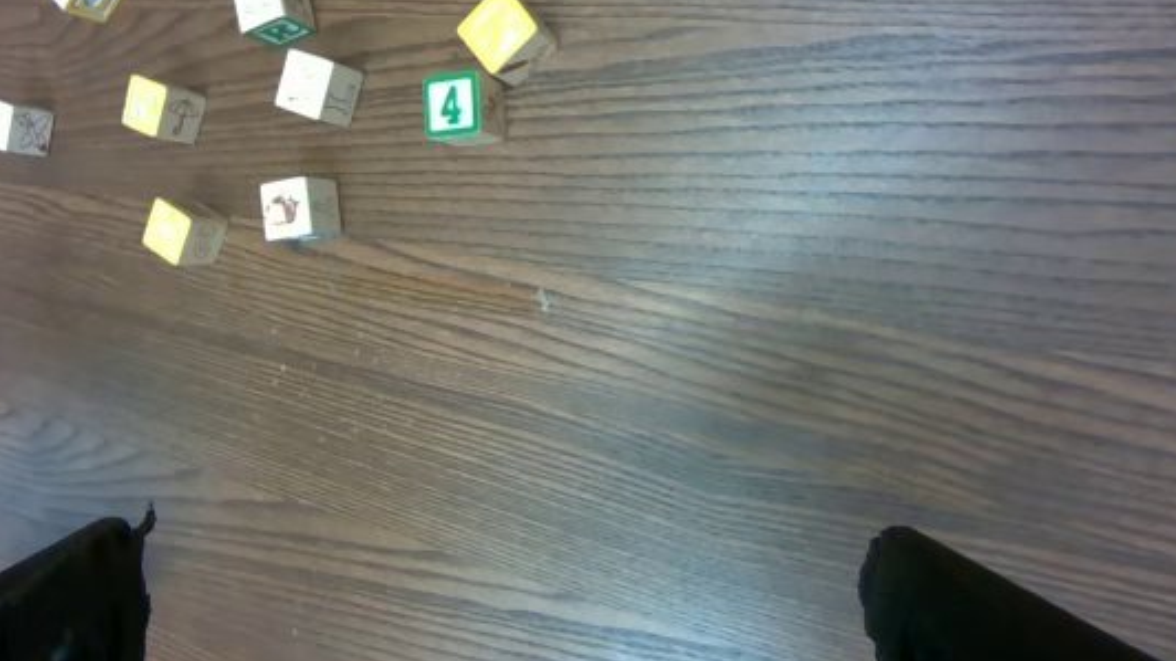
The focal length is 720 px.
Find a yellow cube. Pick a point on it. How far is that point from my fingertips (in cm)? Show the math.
Where the fingertips would meet: at (520, 560), depth ≈ 9.5 cm
Yellow cube: at (186, 231), depth ≈ 40.7 cm
Forward = object depth − fingertip depth = 40.7 − 9.5 = 31.2 cm
Right of the fingertips ≈ -19.1 cm
Down from the fingertips ≈ -7.3 cm
Total distance = √(forward² + right² + down²) = √(31.2² + (-19.1)² + (-7.3)²) = 37.3 cm
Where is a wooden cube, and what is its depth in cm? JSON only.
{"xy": [162, 116], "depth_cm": 41.2}
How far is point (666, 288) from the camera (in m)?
0.34
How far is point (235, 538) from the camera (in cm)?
44.7
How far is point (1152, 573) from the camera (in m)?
0.27
